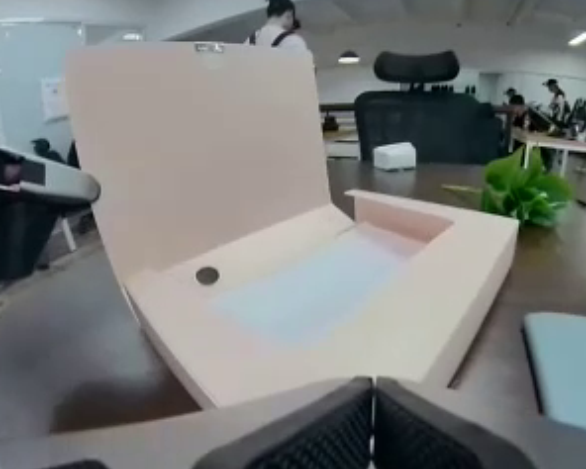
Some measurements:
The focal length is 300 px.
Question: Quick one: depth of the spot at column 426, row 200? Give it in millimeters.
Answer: 529 millimeters

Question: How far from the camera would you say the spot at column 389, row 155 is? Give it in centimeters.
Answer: 79.3 centimeters

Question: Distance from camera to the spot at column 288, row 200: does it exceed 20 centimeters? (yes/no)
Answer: yes

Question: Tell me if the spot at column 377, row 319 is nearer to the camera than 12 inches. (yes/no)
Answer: yes

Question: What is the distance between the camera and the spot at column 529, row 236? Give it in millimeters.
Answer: 329 millimeters

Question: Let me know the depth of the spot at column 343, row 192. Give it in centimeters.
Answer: 63.8 centimeters

